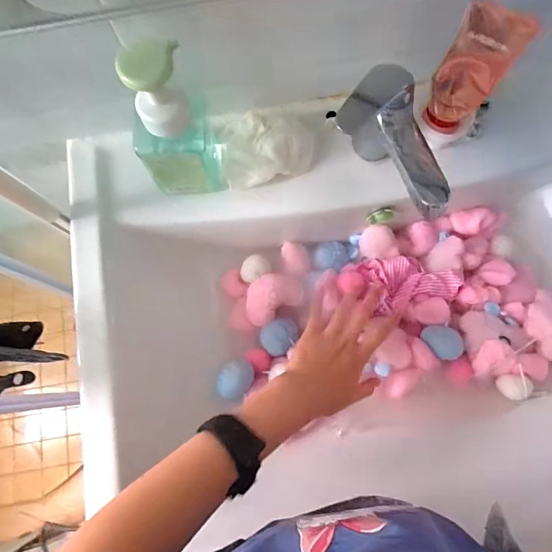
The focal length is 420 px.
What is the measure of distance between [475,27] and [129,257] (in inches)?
16.10

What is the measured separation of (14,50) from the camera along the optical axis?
44.4 centimetres

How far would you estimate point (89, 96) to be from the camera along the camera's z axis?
525 millimetres

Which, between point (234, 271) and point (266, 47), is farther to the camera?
point (234, 271)

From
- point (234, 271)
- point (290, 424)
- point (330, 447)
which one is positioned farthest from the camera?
point (234, 271)

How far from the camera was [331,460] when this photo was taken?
1.613 ft

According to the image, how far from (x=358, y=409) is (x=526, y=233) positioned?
325 millimetres

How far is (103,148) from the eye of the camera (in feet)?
1.64

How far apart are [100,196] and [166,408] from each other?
254 mm

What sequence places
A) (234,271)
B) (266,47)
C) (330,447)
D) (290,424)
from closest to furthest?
(290,424)
(266,47)
(330,447)
(234,271)

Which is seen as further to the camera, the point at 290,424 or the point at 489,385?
the point at 489,385

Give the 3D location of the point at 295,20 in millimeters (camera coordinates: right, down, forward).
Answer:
(20, -272, 443)

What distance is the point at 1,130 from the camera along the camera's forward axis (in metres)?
0.47

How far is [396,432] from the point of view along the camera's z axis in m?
0.50

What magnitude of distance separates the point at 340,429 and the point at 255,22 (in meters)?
0.47

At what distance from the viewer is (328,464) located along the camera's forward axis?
0.49 m

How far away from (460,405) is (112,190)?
494 mm

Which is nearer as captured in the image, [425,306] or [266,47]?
[266,47]

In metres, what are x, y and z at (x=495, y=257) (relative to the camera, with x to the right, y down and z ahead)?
(0.285, -0.024, 0.542)

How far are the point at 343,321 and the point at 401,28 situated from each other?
0.33 m

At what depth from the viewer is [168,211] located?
0.52 meters

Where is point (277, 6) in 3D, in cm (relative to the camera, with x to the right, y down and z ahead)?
(0.1, -28.0, 43.2)

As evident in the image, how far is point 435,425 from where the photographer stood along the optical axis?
1.646ft
